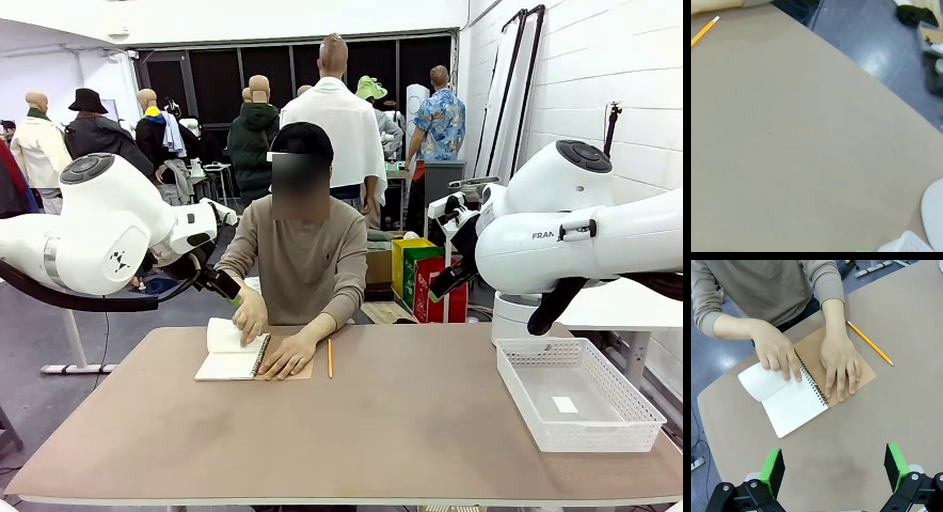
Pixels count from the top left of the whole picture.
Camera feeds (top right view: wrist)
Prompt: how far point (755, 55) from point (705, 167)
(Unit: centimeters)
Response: 20.0cm

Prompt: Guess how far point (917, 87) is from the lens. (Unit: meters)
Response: It's 1.875m away.

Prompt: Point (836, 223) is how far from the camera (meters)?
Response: Approximately 0.446m.

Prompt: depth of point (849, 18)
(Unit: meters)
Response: Depth: 1.939m.

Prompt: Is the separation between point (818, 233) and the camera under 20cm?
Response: Nope.

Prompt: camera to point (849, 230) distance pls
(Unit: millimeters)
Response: It's about 448mm away.

